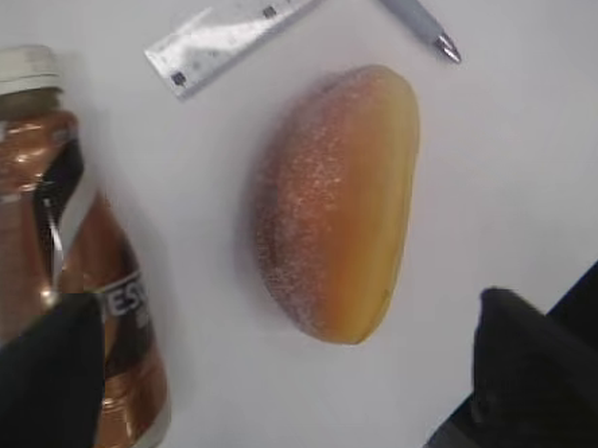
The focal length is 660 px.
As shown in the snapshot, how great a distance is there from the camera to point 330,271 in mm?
250

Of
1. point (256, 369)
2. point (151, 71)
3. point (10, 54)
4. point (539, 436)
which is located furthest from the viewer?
point (256, 369)

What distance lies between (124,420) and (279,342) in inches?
3.38

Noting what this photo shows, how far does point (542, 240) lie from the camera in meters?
0.328

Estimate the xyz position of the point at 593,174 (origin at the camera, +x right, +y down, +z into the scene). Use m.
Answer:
(0.142, -0.025, 0.327)

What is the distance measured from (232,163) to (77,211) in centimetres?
7.8

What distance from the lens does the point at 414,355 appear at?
1.070ft

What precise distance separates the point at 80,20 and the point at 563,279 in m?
0.257

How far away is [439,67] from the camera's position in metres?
0.308

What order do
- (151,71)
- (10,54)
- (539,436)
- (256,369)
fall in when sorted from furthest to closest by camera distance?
1. (256,369)
2. (151,71)
3. (10,54)
4. (539,436)

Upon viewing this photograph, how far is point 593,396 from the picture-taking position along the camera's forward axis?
87mm

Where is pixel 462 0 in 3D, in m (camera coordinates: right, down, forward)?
(0.076, -0.104, 0.304)

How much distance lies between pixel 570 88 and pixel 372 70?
0.370 ft

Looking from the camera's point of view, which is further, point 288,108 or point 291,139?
point 288,108

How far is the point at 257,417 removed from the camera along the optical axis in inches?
12.53

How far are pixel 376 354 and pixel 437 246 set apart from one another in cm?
5.9

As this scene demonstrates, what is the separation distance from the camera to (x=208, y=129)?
0.295m

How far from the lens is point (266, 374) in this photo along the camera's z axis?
316 mm

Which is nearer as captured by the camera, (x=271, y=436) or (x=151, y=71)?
(x=151, y=71)

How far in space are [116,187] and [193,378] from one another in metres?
0.094

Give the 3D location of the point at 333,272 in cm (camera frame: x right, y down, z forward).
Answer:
(1.3, 1.8, 25.1)

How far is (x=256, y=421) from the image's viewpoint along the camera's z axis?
1.045ft

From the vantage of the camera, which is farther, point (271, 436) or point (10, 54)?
point (271, 436)
